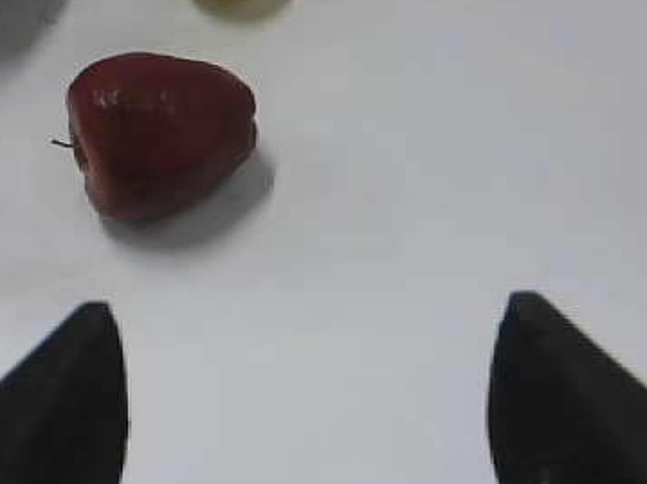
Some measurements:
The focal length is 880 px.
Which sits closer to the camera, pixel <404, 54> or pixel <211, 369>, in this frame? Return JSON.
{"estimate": "pixel <211, 369>"}
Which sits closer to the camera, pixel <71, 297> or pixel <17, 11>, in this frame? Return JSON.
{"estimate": "pixel <71, 297>"}
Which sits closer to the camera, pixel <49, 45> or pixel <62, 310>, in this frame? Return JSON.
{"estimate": "pixel <62, 310>"}
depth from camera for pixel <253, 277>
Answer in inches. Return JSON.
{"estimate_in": 15.5}
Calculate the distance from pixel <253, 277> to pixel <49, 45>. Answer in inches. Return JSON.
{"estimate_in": 7.2}
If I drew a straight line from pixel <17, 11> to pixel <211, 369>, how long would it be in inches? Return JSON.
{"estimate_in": 9.7}
